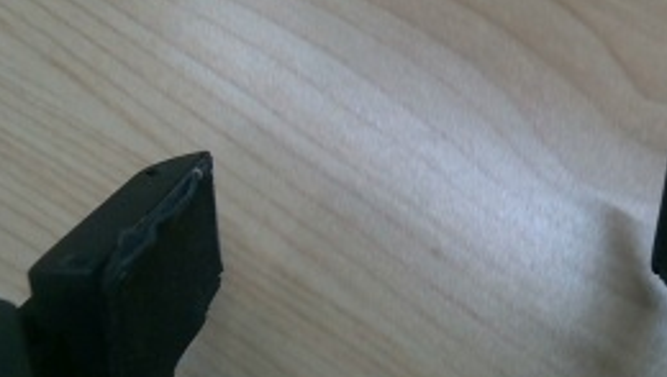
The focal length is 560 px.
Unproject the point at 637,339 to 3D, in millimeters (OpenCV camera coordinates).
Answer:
(57, 29, 102)

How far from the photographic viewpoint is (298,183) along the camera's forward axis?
12.2 centimetres

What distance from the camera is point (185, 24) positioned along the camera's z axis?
0.14 m

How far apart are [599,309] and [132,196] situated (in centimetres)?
8.5

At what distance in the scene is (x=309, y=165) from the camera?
12.3cm

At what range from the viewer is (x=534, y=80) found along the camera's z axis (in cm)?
11.9

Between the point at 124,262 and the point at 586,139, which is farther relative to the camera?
the point at 586,139

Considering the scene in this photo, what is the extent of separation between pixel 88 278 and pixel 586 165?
94 millimetres

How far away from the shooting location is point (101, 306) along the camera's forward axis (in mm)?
66

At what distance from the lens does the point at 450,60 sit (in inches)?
4.88

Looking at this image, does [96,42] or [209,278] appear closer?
[209,278]

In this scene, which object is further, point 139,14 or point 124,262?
point 139,14

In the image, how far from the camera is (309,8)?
0.441 ft

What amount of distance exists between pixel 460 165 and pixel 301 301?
1.70 inches

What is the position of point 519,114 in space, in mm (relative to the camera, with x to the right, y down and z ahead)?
(41, -16, 118)

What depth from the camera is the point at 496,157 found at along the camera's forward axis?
0.12 meters

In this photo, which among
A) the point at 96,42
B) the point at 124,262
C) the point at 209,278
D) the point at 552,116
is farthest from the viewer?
the point at 96,42

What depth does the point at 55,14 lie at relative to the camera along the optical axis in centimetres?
14.7

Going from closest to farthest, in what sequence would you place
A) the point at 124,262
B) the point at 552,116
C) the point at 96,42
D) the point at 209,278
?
the point at 124,262 < the point at 209,278 < the point at 552,116 < the point at 96,42

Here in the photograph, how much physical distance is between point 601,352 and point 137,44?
0.12 meters

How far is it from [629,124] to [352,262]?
0.216ft

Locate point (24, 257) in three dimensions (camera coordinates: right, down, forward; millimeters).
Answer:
(-66, 15, 128)

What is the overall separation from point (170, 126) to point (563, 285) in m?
0.09
